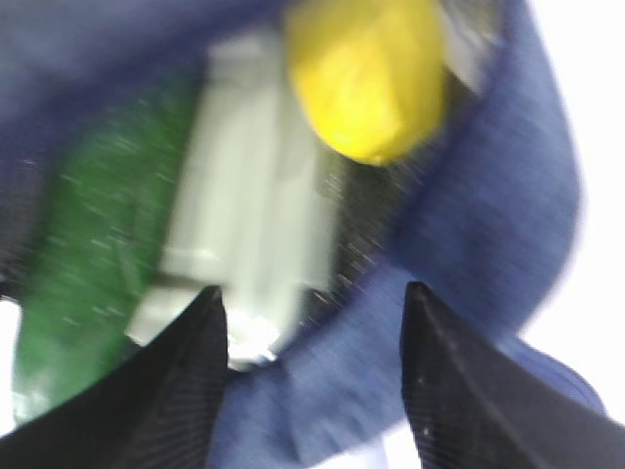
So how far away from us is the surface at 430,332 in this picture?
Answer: The camera is 9.5cm from the surface at 430,332.
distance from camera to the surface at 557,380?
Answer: Around 20.0cm.
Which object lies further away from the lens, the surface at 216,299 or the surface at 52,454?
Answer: The surface at 216,299 is the farther one.
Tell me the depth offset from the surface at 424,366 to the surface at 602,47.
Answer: Something like 9.6cm.
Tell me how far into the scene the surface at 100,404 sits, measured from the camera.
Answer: I'd say 7.1cm.
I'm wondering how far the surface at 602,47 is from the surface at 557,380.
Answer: I get 13.7cm.
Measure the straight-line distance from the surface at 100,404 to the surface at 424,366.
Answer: Somewhere around 6.0cm.
